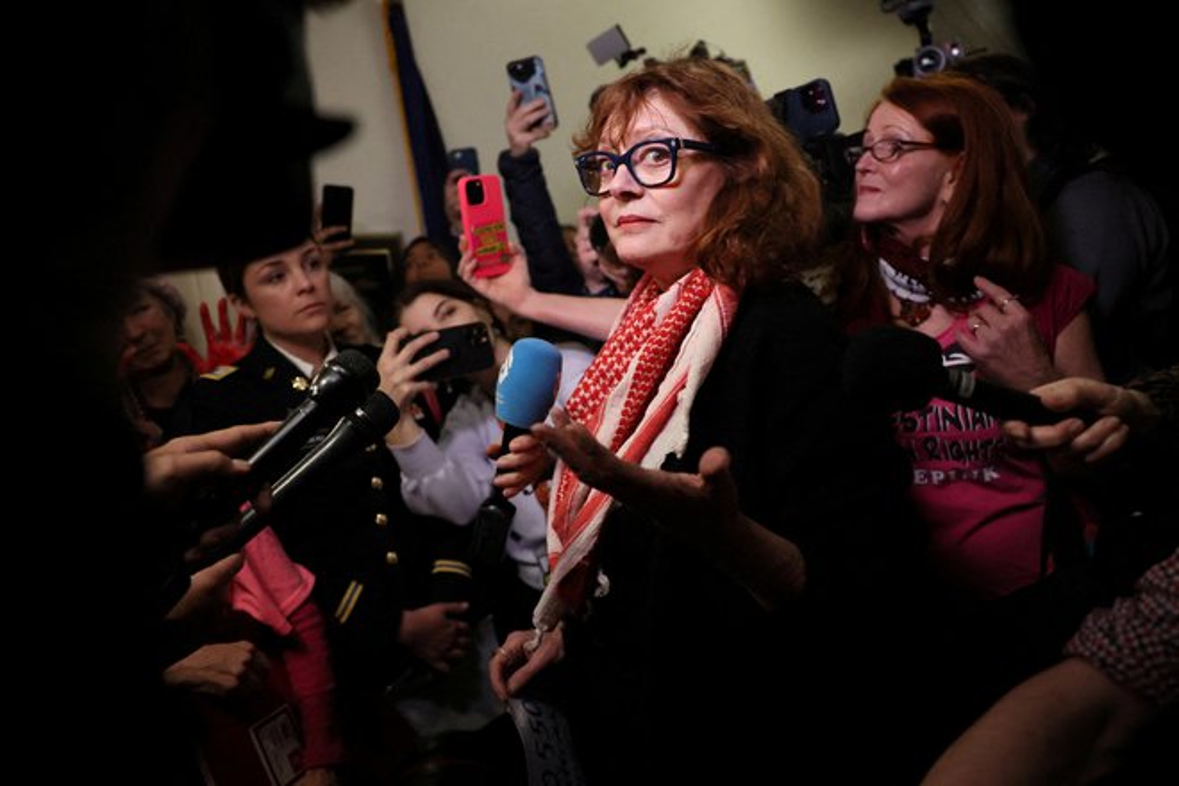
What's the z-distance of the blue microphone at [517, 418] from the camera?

It's about 1.63m away.

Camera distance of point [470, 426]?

The depth is 2.62m.

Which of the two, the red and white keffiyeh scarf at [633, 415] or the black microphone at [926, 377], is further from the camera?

Looks like the red and white keffiyeh scarf.

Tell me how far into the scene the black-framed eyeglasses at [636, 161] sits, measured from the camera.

Estimated at 1.76m.

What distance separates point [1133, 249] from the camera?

Depth: 2.15m.

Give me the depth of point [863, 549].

Estimated at 1.55m.

